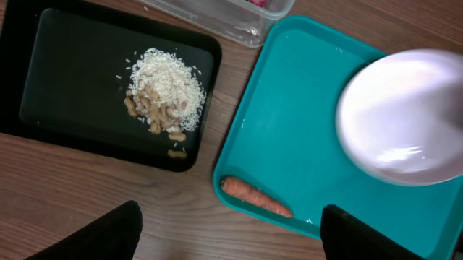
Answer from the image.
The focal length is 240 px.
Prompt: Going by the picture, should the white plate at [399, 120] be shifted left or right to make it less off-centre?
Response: left

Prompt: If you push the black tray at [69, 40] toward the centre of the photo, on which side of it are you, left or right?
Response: left

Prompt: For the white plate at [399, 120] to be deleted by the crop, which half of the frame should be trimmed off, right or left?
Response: right

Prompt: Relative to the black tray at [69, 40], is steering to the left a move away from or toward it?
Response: toward

